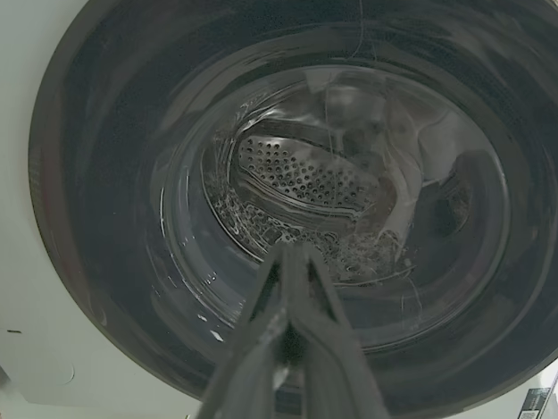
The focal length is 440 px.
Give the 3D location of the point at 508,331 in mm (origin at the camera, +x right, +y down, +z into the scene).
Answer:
(210, 112, 383)

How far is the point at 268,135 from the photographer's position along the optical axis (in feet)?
1.29

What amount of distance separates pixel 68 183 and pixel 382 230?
0.935ft

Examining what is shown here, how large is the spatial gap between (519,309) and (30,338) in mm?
551

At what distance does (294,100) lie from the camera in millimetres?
356

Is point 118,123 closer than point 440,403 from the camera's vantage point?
Yes

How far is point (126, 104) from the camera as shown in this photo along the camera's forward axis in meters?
0.33

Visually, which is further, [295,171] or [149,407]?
[149,407]

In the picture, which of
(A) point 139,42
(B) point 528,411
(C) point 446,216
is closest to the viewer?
(A) point 139,42

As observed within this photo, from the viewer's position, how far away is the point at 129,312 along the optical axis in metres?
0.41

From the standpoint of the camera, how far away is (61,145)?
0.34 meters

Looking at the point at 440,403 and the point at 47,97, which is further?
the point at 440,403

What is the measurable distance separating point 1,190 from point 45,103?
143 mm

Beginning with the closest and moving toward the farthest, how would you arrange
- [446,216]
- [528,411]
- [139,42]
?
1. [139,42]
2. [446,216]
3. [528,411]

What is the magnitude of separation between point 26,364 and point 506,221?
0.60 m

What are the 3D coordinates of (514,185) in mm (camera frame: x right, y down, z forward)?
(183, -18, 334)

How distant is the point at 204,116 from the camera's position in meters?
0.35

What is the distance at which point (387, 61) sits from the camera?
1.007ft

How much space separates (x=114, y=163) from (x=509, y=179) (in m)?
0.31

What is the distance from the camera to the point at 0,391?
611 millimetres

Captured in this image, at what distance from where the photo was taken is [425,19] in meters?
0.28

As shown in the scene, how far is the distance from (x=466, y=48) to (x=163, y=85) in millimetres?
209

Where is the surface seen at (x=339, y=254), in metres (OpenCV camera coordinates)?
(0.064, 0.047, 0.449)
